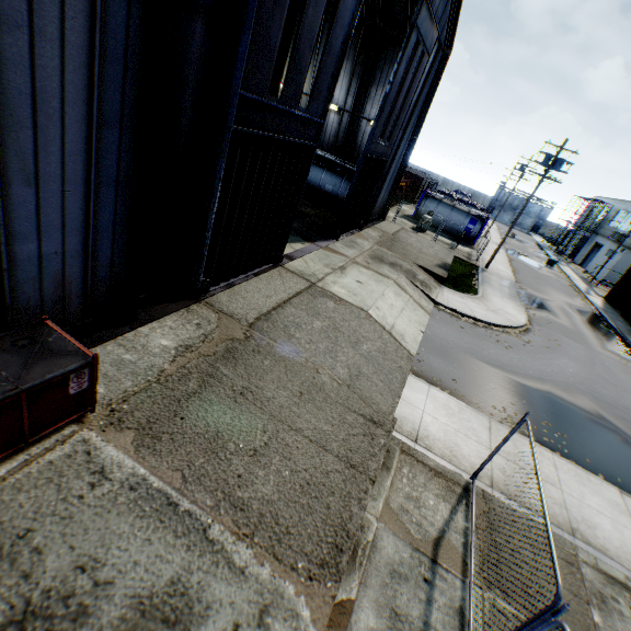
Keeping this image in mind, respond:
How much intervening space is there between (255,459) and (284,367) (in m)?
2.63

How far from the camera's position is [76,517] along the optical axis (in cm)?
459

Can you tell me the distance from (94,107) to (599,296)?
44.1m

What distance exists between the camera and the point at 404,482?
24.2 ft

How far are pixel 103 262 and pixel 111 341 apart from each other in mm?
1660

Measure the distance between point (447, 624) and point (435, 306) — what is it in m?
13.6

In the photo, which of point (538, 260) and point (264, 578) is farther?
point (538, 260)

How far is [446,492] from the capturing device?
750 cm

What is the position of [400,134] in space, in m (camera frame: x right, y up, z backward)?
(5.05, 10.74, -20.47)

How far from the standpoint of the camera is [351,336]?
10692 millimetres

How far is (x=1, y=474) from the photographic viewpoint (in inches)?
186

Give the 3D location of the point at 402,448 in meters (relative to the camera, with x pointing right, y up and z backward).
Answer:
(2.04, -3.10, -8.16)

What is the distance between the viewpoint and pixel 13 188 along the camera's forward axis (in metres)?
4.82

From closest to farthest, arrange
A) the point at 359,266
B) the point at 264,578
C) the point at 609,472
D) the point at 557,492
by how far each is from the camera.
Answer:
the point at 264,578 → the point at 557,492 → the point at 609,472 → the point at 359,266

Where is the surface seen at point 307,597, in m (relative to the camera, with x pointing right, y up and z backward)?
(-0.10, -3.69, -4.65)

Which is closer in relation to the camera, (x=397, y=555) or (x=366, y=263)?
(x=397, y=555)

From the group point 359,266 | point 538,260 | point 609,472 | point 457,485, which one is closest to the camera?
point 457,485

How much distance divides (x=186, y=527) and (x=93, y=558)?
41.9 inches

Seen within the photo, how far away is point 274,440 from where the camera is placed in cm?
655

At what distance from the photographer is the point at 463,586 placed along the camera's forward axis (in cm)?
594

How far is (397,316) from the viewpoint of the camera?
45.3 ft

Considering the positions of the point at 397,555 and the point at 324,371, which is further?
the point at 324,371

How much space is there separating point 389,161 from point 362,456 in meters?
19.2
